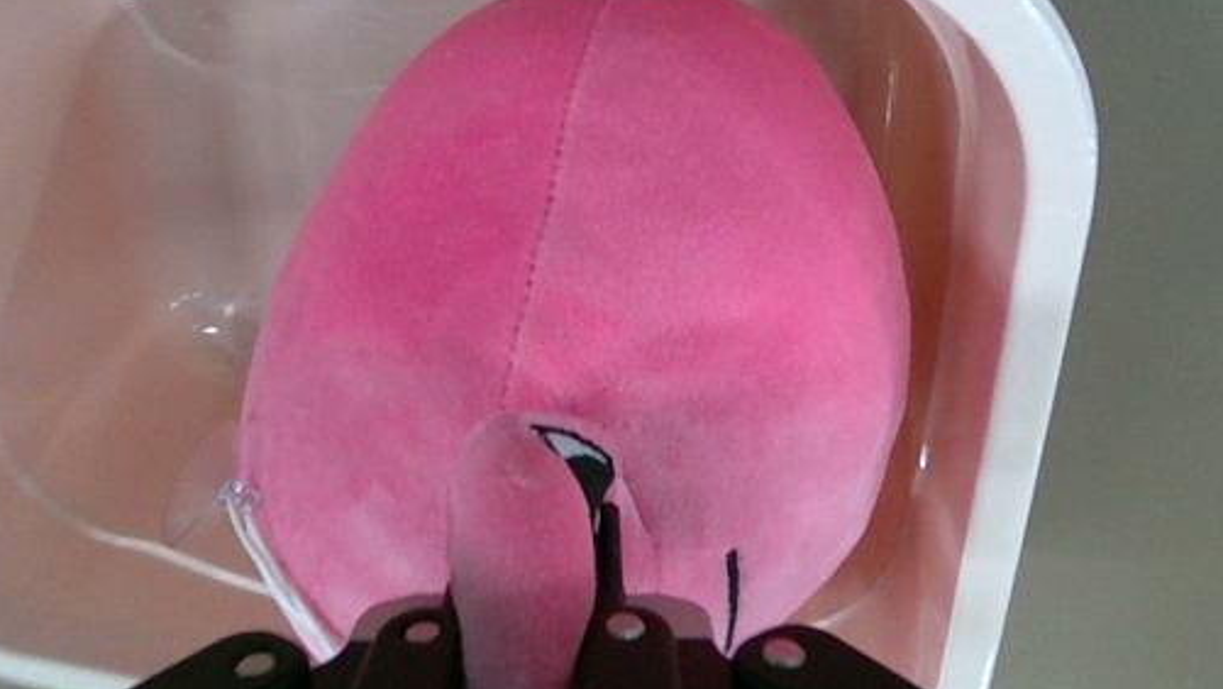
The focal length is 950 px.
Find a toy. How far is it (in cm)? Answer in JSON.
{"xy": [594, 265], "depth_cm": 16.5}
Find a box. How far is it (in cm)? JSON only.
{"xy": [101, 81], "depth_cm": 34.1}
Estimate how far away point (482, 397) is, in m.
0.157
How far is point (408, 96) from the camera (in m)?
0.194
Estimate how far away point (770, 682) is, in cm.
10.5
